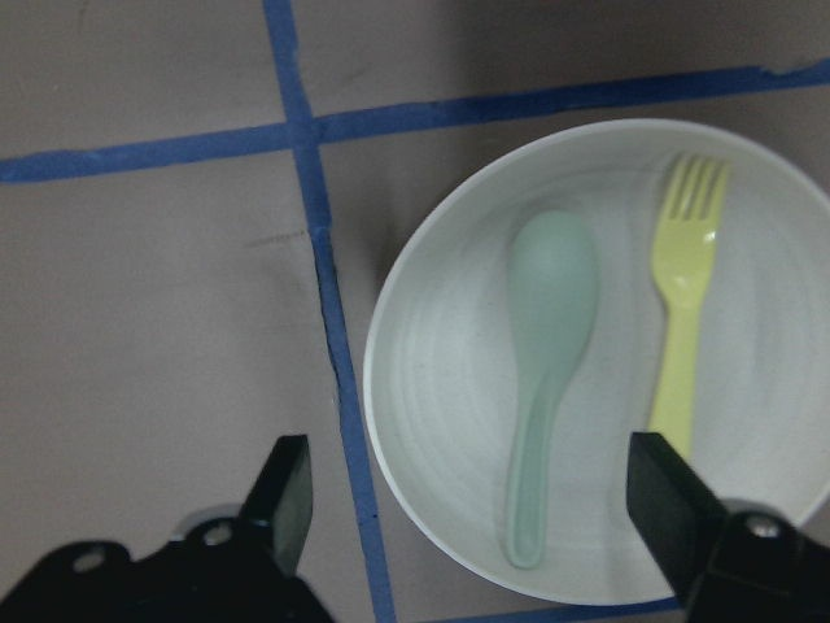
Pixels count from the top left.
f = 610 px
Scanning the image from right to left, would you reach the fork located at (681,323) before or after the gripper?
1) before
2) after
1
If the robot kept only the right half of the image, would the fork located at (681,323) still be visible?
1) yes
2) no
1
